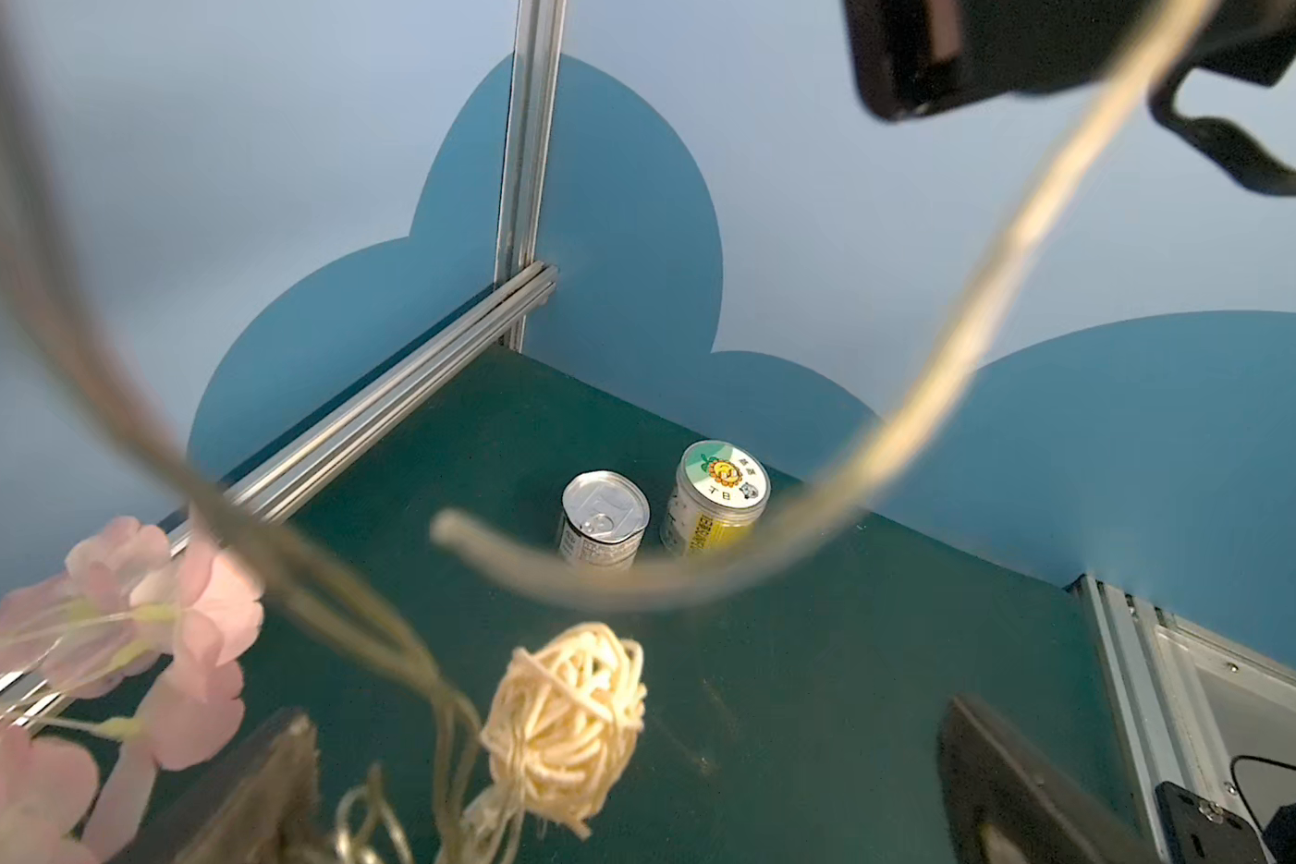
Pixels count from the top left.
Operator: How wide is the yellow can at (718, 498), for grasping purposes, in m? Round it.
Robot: approx. 0.08 m
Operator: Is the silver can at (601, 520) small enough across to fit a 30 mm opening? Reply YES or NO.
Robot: NO
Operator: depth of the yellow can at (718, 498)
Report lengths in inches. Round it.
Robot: approx. 21 in
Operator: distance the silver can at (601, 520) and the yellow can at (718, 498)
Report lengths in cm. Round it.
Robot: approx. 10 cm
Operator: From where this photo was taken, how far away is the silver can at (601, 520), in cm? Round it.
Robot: approx. 52 cm
